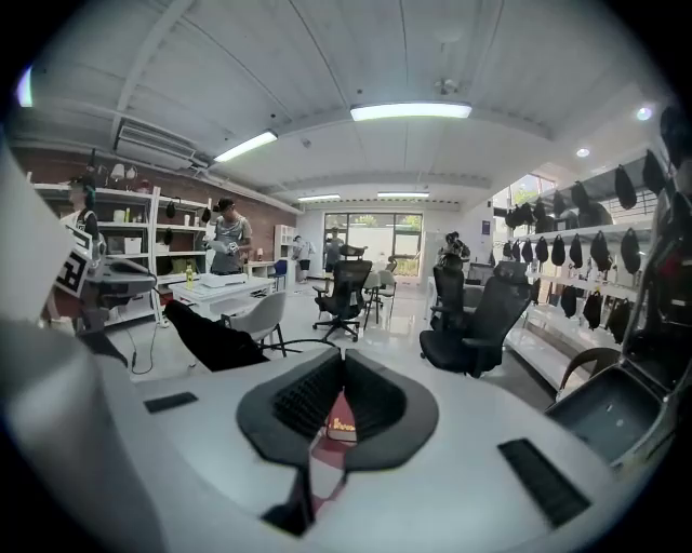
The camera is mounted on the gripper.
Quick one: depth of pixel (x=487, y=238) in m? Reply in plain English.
From the lens, pixel (x=487, y=238) is about 4.07 m away.

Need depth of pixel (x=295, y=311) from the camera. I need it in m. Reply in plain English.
The camera's distance to pixel (x=295, y=311) comes out to 2.82 m.

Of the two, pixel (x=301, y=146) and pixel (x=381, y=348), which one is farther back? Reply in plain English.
When pixel (x=301, y=146) and pixel (x=381, y=348) are compared by camera distance, the farther is pixel (x=301, y=146).

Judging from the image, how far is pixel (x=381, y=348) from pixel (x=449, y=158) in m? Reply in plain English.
A straight line from pixel (x=381, y=348) to pixel (x=449, y=158) would be 3.23 m long.

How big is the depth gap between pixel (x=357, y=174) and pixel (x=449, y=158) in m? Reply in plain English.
Pixel (x=357, y=174) is more remote from the camera than pixel (x=449, y=158) by 1.12 m.

